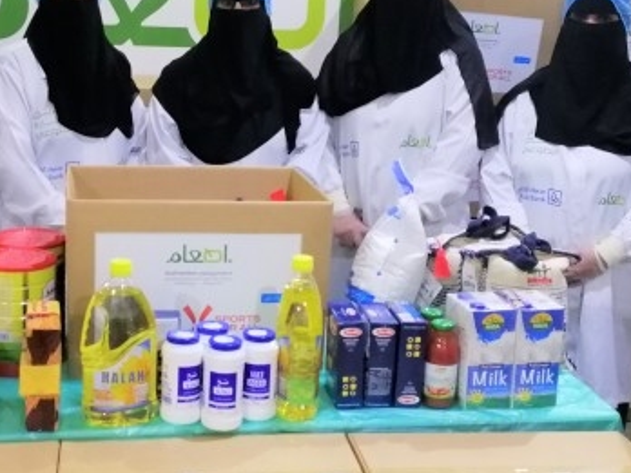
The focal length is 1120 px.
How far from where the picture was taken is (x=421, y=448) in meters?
1.77

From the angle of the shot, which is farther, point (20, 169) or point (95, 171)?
point (20, 169)

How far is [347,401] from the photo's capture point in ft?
6.06

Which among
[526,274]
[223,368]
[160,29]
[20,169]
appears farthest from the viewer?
[160,29]

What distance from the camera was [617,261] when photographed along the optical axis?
9.58 ft

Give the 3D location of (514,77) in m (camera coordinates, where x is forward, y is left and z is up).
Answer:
(3.28, -0.56, 0.45)

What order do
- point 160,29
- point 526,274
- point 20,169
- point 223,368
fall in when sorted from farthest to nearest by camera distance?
1. point 160,29
2. point 20,169
3. point 526,274
4. point 223,368

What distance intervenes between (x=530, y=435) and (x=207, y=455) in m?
0.54

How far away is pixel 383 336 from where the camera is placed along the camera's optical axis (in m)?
1.82

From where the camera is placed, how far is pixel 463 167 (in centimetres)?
298

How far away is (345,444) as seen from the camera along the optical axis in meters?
1.76

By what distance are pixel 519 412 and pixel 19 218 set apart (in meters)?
1.37

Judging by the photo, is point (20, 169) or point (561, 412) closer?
point (561, 412)

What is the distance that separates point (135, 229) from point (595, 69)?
1.58 meters

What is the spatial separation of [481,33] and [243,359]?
179 centimetres

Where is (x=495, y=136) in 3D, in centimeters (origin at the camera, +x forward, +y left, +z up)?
(303, -48, 26)

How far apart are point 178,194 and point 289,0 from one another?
1502 millimetres

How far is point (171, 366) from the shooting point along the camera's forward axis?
1720mm

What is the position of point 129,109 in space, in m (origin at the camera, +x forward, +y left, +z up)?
(2.85, 0.47, 0.32)

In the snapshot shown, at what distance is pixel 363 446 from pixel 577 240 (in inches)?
55.6

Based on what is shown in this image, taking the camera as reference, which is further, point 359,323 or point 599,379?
point 599,379

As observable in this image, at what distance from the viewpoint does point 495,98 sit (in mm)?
3281

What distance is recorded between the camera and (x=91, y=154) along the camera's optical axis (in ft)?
9.05
